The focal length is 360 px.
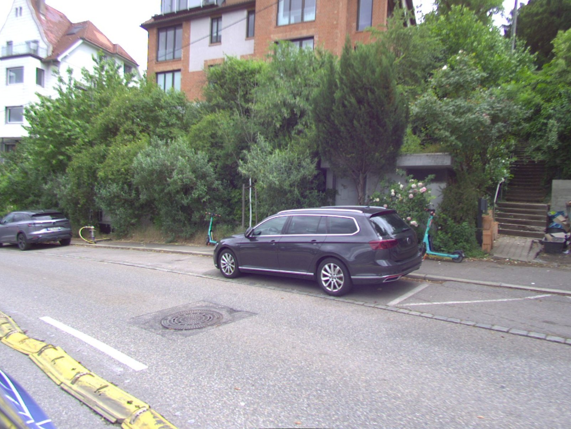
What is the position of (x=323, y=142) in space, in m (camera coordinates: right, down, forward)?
(1.15, -2.15, 10.84)

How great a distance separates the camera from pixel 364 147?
9.46 meters

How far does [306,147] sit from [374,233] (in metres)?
6.01

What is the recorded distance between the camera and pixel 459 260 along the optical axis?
802cm

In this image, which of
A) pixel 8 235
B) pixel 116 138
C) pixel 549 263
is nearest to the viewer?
pixel 549 263

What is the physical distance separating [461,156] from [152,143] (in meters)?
11.6

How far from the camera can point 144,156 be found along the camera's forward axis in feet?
46.8

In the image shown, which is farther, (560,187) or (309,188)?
(560,187)

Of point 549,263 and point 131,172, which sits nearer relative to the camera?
point 549,263

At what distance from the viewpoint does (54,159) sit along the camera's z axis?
19.2 metres

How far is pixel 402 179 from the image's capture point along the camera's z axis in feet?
33.7

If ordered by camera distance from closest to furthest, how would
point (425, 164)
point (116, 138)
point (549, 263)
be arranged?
point (549, 263) < point (425, 164) < point (116, 138)

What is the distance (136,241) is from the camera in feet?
53.5

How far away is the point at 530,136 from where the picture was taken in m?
13.6

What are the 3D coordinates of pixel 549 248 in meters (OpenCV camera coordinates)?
(7.13, 0.90, 9.40)

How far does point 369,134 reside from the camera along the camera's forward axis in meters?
8.85

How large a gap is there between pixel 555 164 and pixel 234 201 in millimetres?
12103

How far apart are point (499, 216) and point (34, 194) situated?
23535 millimetres

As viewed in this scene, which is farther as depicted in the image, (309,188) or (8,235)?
(8,235)

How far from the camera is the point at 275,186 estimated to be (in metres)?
9.98

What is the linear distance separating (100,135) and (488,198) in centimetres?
1821

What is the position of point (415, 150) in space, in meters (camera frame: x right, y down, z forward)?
(3.93, -1.86, 10.57)

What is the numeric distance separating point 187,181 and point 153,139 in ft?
19.7
